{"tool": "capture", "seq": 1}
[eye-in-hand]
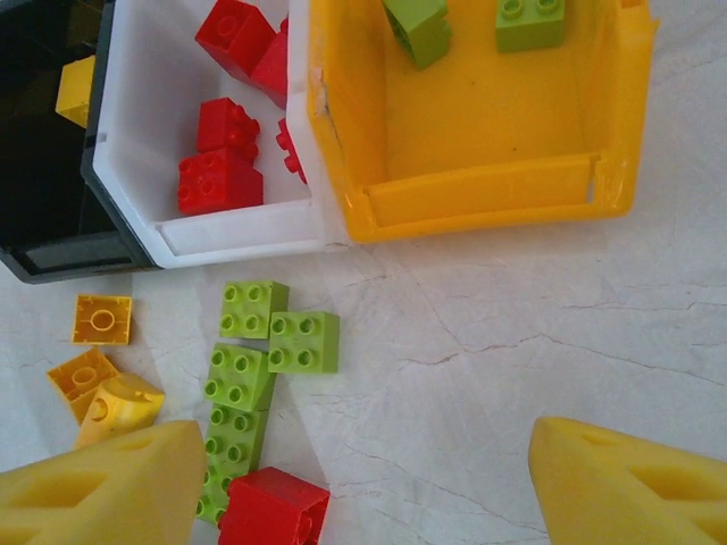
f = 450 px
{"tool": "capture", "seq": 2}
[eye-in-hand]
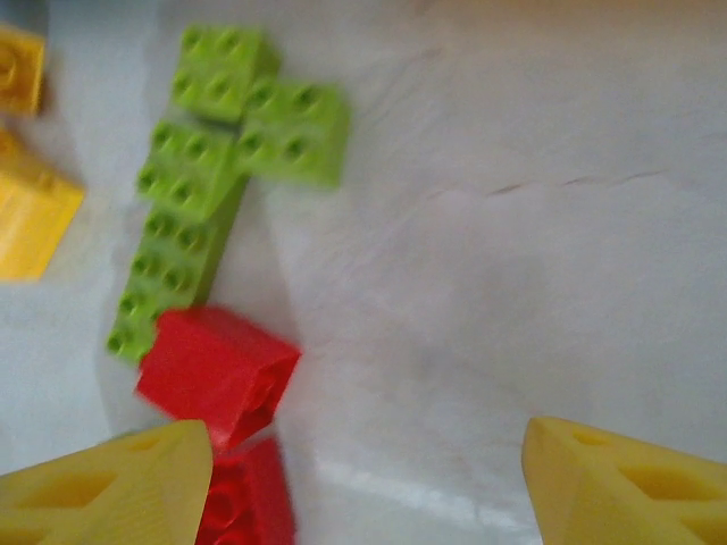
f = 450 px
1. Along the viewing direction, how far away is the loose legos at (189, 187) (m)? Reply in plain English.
It's 0.154 m away.
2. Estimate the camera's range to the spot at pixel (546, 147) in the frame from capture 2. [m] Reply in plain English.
Its depth is about 0.143 m.
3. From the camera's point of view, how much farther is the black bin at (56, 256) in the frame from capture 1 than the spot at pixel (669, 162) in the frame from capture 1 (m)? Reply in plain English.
Something like 0.082 m.
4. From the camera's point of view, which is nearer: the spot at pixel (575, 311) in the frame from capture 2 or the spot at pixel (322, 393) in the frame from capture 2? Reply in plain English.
It looks like the spot at pixel (575, 311) in the frame from capture 2 is nearer.
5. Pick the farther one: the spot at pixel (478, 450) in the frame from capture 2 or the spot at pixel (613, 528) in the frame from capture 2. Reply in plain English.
The spot at pixel (478, 450) in the frame from capture 2, I'd say.
